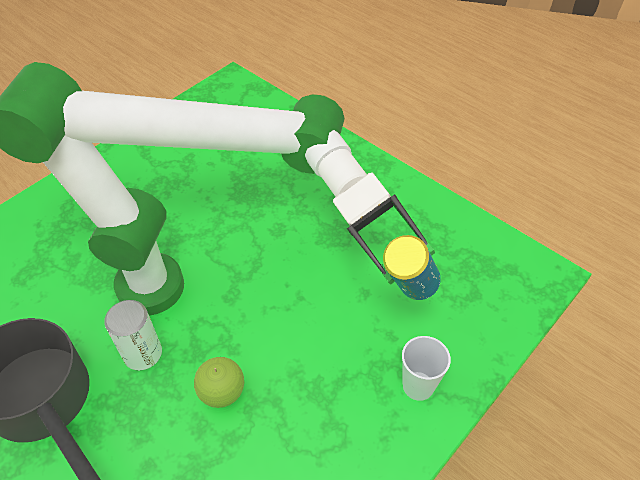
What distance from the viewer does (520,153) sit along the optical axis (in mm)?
2598

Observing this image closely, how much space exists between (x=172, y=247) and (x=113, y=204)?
11.03 inches

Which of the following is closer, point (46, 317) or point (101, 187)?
point (101, 187)

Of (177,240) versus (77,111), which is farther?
(177,240)

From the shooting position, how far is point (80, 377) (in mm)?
988

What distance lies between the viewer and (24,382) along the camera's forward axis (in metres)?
1.032

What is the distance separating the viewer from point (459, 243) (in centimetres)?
121.4

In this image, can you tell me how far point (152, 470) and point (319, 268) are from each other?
452mm

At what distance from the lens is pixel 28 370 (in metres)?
1.046

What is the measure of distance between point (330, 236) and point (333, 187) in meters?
0.232

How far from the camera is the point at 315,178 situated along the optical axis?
132.5 cm

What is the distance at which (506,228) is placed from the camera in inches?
48.71

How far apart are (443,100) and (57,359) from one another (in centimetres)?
218.2

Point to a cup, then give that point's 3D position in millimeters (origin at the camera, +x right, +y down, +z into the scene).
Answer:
[424, 364], at (171, 203, 1022)

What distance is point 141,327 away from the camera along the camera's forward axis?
3.165ft

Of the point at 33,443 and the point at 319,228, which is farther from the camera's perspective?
the point at 319,228

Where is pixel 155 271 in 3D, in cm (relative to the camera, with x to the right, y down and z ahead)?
(-28.2, 5.4, 107.3)

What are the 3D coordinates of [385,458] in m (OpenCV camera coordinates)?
(0.100, 0.334, 0.956)
